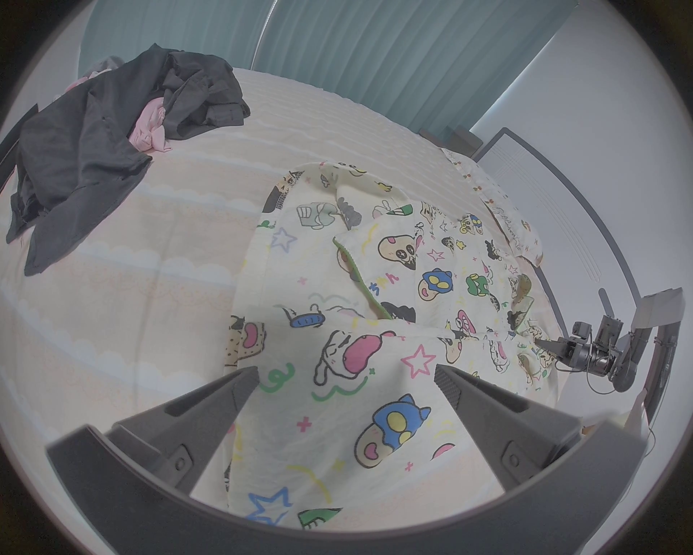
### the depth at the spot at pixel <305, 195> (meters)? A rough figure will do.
0.19 m

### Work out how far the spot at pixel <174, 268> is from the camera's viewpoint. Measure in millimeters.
107 mm

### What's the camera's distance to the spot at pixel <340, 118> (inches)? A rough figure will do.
18 in

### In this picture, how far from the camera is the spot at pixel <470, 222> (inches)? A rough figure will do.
13 in

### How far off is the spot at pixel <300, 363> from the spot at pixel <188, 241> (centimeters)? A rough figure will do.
13 cm

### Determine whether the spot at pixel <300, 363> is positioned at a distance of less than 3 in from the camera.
no

